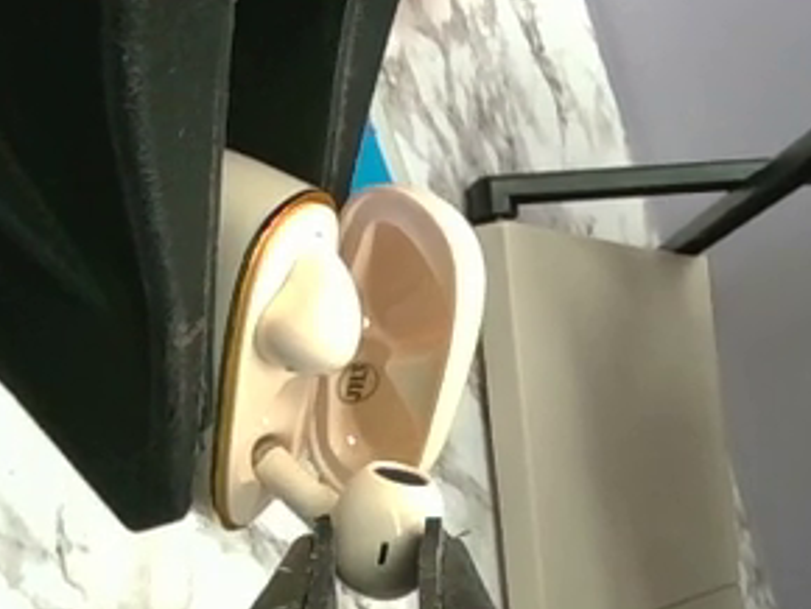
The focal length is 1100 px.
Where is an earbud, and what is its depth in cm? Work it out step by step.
Location: (311, 328)
Opposite edges: (290, 370), (343, 265)
Span in pixels = √((343 − 290)² + (370 − 265)²) = 118 px
Real span ≈ 1.5 cm
Distance from the camera = focal length × real span ÷ span in pixels = 1100 × 1.5 ÷ 118 = 14.0 cm
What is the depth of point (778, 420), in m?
0.79
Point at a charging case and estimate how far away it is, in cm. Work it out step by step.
Location: (409, 252)
Opposite edges: (215, 339), (475, 343)
Span in pixels = √((475 − 215)² + (343 − 339)²) = 260 px
Real span ≈ 3.5 cm
Distance from the camera = focal length × real span ÷ span in pixels = 1100 × 3.5 ÷ 260 = 14.8 cm
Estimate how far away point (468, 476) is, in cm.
58.3
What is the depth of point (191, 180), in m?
0.12
